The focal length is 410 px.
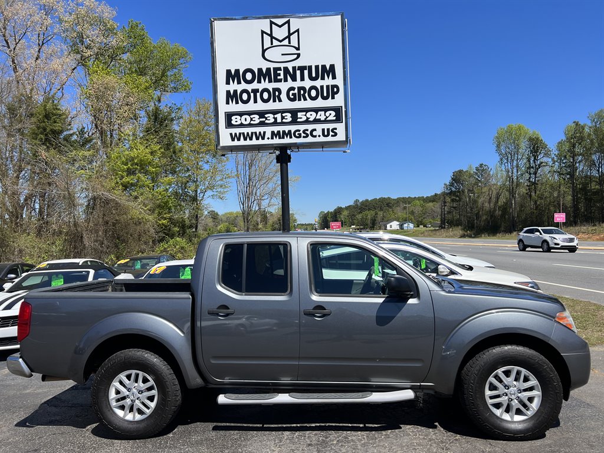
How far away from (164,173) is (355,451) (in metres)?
31.4

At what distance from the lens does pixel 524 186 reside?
72.8m

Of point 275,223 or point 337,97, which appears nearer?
point 337,97

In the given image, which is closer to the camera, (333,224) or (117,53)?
(117,53)

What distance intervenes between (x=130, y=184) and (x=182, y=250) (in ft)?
18.9

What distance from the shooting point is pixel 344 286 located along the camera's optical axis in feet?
14.3

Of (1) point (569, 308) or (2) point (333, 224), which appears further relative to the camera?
(2) point (333, 224)

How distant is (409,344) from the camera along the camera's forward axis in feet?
11.9

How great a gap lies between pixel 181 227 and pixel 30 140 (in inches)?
518

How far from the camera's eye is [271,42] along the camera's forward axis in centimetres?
848

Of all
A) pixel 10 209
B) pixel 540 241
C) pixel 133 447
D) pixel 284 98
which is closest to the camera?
pixel 133 447

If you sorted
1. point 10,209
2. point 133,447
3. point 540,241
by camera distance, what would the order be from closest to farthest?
point 133,447, point 10,209, point 540,241

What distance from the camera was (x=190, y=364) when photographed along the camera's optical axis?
12.4 feet

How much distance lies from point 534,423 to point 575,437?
40 cm

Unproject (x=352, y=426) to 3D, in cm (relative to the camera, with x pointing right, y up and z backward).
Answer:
(48, -190, -387)

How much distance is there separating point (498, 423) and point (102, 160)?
77.3 feet

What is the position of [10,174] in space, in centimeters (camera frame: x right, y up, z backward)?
(-1352, 242, -1892)

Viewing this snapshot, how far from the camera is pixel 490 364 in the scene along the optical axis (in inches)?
140

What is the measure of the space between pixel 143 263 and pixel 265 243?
486 inches

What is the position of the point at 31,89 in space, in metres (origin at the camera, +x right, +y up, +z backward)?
(-15.31, 7.73, -23.06)

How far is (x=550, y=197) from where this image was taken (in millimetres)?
67688

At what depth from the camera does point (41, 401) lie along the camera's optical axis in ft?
15.7

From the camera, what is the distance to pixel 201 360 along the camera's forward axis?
3773 mm
